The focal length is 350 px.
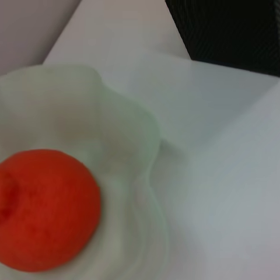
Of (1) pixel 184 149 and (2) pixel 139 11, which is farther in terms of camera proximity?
(2) pixel 139 11

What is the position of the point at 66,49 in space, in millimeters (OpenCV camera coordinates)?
(-72, -88, 346)

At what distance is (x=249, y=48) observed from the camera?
235mm

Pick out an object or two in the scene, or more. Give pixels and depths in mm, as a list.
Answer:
- pale green fruit plate (126,122): 238 mm
- orange (33,217): 214 mm

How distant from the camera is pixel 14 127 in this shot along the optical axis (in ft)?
0.934

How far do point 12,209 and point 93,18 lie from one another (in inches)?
8.44

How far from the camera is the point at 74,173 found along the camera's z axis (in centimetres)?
23.5

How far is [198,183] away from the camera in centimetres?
24.3

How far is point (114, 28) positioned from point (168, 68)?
78mm

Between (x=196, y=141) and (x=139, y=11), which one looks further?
(x=139, y=11)

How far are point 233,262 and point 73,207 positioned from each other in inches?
4.07

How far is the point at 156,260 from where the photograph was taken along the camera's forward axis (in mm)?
233

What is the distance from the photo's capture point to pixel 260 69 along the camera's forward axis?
253mm

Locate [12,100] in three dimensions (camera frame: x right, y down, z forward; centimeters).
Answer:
(-9.9, -3.1, 27.6)

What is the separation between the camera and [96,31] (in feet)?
1.119

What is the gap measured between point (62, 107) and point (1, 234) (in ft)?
0.339

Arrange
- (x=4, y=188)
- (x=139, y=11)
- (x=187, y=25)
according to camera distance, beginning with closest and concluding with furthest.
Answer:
(x=4, y=188)
(x=187, y=25)
(x=139, y=11)

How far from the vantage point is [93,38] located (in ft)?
1.111
